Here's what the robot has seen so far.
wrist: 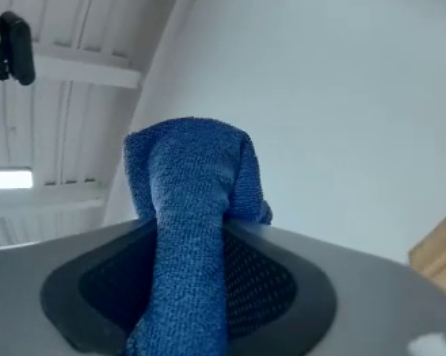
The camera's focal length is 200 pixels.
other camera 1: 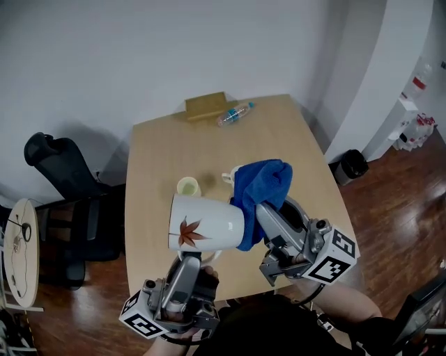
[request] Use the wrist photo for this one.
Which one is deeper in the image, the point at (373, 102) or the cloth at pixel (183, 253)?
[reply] The point at (373, 102)
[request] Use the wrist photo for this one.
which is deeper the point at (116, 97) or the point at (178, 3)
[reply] The point at (116, 97)
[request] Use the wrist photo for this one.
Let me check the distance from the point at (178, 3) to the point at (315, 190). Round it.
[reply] 134 cm
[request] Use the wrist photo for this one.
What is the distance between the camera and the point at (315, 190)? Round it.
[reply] 81 cm
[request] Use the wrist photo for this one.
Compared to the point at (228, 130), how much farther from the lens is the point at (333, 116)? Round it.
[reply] 59 cm
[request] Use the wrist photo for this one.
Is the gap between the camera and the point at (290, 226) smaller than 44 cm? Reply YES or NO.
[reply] NO
